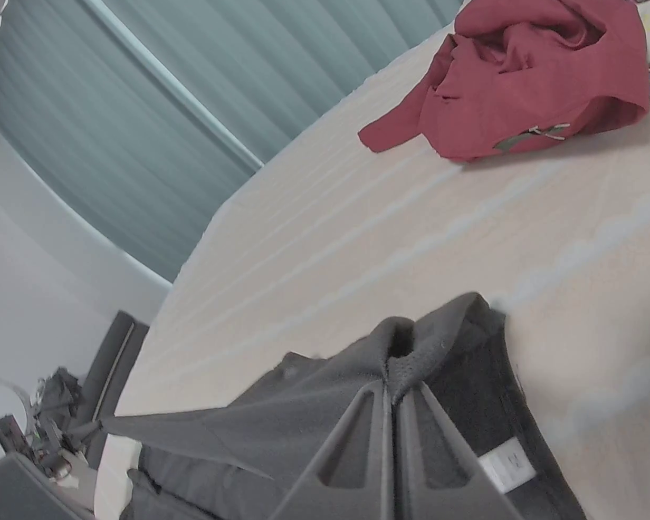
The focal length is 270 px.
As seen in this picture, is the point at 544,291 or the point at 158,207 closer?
the point at 544,291

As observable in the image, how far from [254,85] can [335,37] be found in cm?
50.1

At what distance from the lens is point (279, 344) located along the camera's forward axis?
28.8 cm

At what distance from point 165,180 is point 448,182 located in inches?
83.04

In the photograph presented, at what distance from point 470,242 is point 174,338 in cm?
68.8

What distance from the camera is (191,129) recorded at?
1.563 meters

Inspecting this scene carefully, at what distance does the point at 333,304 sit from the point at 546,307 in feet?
0.595

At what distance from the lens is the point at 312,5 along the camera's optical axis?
101.4cm

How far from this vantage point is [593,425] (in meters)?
0.072

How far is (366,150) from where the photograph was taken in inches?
17.15

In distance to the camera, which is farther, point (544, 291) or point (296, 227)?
point (296, 227)

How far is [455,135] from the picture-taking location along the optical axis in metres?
0.195

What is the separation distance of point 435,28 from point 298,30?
67.1cm

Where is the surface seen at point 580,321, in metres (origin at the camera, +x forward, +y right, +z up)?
(0.098, 0.125, -0.034)

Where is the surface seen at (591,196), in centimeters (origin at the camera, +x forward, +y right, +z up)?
(11.9, 16.7, 3.9)

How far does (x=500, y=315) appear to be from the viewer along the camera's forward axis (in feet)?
0.440

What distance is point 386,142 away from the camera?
0.365 meters

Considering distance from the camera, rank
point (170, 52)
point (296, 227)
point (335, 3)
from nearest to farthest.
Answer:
point (296, 227) < point (335, 3) < point (170, 52)

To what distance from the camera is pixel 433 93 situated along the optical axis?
255mm

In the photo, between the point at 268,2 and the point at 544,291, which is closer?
the point at 544,291

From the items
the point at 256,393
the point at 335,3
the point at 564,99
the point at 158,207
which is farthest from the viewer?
the point at 158,207

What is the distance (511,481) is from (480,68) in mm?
296

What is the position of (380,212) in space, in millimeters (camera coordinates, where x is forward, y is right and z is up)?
(290, 60, 51)
